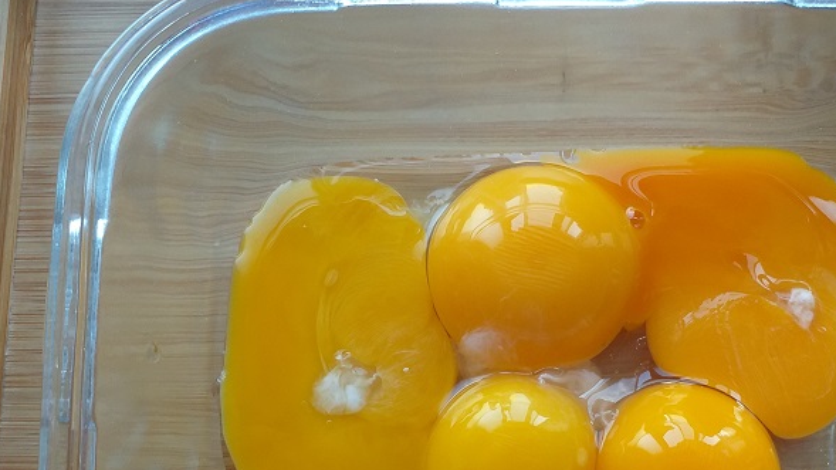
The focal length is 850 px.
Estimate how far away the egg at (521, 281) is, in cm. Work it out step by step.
Edges: (426, 267), (642, 267)
Real size ≈ 4.8 cm
Size in pixels = 642 - 426 = 216 px
Depth = focal length × real size / size in pixels = 850 × 4.8 / 216 = 18.9 cm
